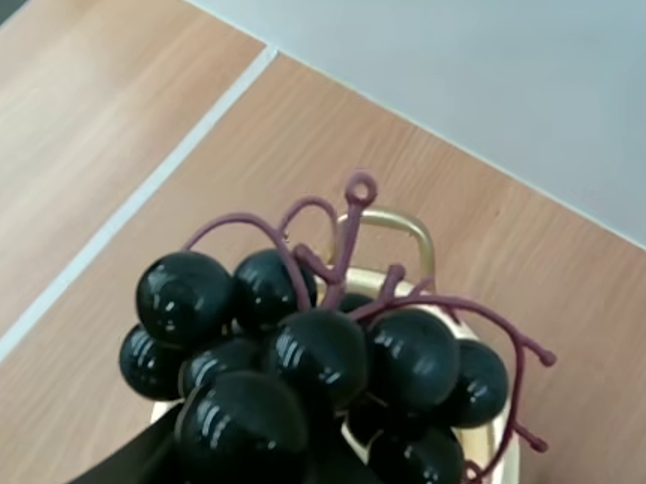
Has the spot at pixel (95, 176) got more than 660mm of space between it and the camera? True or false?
False

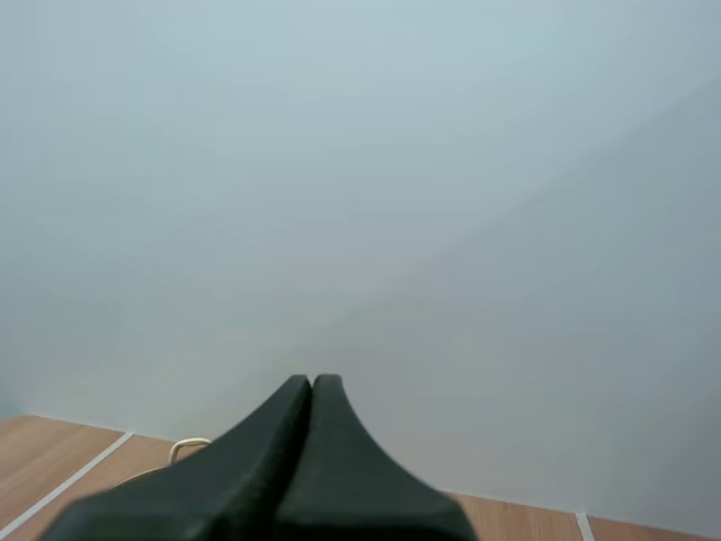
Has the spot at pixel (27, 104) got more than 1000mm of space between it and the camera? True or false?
False

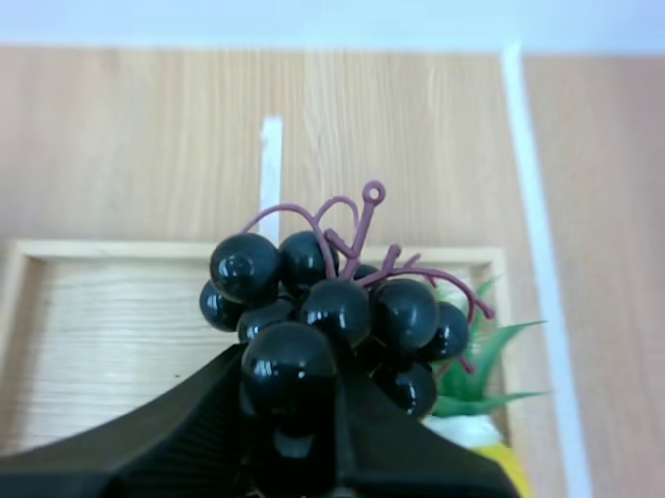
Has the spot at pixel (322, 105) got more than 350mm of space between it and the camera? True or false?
False

